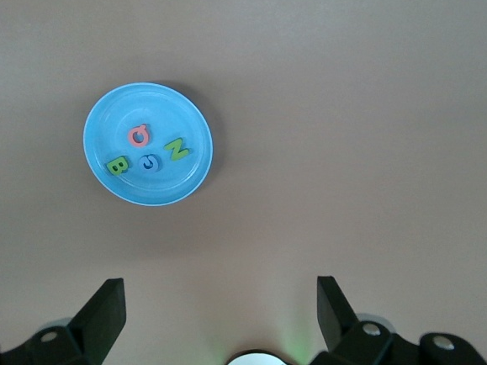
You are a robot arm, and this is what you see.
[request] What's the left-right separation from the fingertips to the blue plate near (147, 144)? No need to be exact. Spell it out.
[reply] Left: fourteen centimetres.
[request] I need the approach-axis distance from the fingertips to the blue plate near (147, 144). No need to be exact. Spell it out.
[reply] Thirty-six centimetres.
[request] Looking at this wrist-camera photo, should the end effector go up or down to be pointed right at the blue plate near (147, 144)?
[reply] Up.
